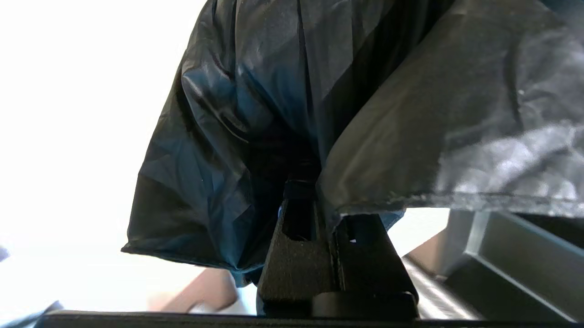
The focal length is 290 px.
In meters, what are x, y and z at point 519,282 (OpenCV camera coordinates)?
(0.540, 0.279, 0.689)

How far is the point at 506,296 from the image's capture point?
67.7cm

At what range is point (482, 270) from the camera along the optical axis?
743mm

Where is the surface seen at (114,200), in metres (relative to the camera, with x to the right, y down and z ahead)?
(-0.233, 0.046, 0.380)

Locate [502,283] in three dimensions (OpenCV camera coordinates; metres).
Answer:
(0.511, 0.288, 0.705)

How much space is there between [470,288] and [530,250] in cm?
15.8

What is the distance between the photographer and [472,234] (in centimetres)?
71.5

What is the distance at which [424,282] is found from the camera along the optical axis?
0.709 m

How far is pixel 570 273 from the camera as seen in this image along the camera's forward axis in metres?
0.588

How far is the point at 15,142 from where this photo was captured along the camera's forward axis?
335mm

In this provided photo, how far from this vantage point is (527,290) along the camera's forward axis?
26.38 inches

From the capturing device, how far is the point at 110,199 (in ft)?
1.244

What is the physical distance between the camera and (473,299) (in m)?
0.678
